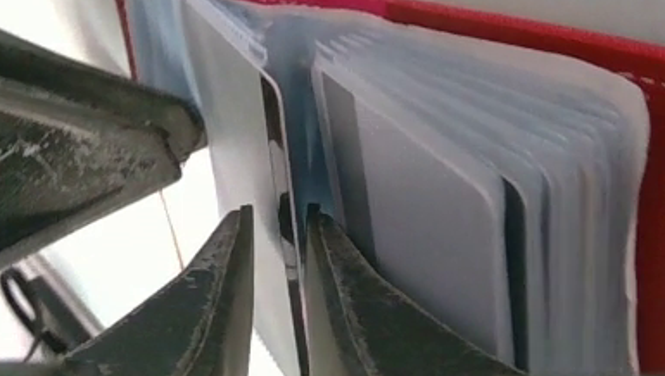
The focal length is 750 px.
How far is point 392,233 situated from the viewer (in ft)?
0.377

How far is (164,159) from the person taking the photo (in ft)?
0.517

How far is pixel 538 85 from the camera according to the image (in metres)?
0.094

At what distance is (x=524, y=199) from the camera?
3.31 inches

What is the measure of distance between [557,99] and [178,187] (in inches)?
5.97

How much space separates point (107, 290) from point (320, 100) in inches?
10.31

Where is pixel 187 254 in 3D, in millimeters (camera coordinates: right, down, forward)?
(-48, 22, 244)

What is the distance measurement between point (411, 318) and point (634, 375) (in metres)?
0.031

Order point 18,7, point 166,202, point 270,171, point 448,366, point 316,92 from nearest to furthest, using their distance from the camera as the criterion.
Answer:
point 448,366, point 316,92, point 270,171, point 166,202, point 18,7

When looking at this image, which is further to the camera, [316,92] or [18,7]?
[18,7]

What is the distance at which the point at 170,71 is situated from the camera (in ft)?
0.587

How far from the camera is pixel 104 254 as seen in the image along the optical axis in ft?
1.084

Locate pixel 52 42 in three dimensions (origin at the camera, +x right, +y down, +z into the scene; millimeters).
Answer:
(-103, -54, 265)

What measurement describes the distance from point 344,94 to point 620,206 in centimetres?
4.4

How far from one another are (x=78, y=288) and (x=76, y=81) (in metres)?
0.254

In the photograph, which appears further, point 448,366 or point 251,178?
point 251,178

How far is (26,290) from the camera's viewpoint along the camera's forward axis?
437 millimetres

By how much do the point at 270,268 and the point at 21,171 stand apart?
5.9cm

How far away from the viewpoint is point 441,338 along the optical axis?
86mm

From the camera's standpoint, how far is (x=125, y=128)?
0.155 metres

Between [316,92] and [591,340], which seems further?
[316,92]

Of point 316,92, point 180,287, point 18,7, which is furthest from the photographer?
point 18,7

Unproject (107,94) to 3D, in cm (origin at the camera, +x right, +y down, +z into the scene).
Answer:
(-5.5, -2.3, 17.6)
